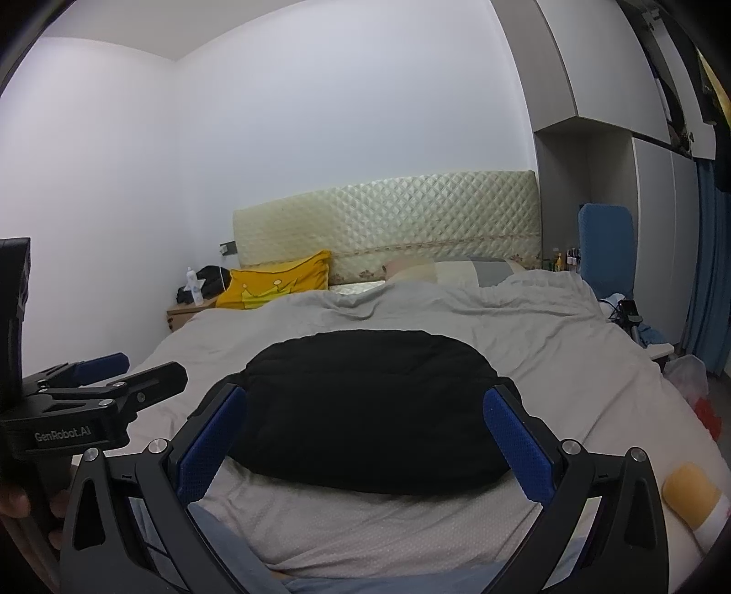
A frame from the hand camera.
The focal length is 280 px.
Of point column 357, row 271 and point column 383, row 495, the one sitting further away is point column 357, row 271.
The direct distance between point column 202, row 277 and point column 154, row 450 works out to 1840 mm.
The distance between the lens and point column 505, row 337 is 693 mm.
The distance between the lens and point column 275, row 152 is 1340 mm.
